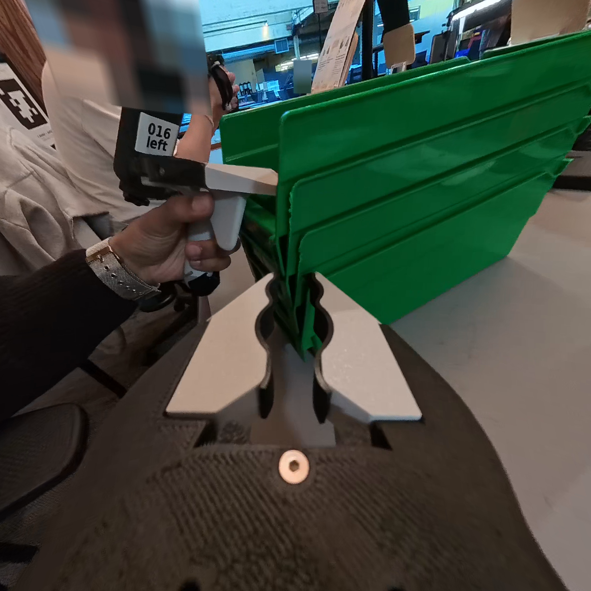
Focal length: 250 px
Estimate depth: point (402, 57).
202.5 cm.

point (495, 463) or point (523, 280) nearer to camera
Point (495, 463).

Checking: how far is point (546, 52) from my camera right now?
14.0 cm.

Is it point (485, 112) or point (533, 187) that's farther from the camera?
Point (533, 187).

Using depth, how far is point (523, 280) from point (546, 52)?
19.8 cm.

